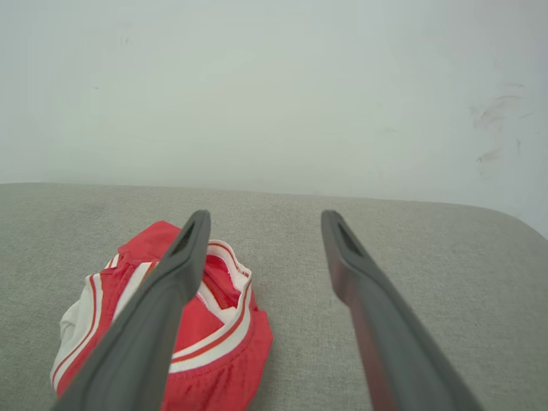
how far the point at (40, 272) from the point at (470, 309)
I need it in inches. About 19.0 inches apart.
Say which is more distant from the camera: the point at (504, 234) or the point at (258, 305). The point at (504, 234) is farther.
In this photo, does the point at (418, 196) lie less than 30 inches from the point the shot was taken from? yes
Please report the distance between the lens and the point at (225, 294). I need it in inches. Close to 11.0 inches.
